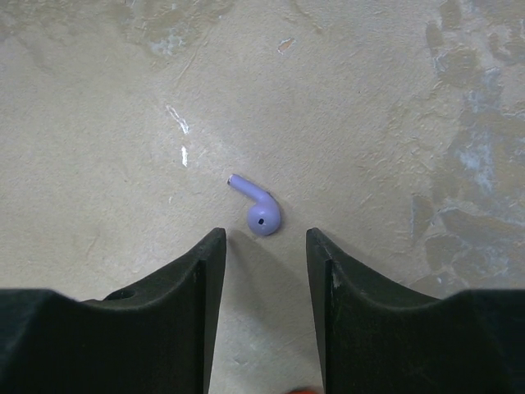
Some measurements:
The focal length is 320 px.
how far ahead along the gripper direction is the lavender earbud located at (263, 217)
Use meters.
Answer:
0.007 m
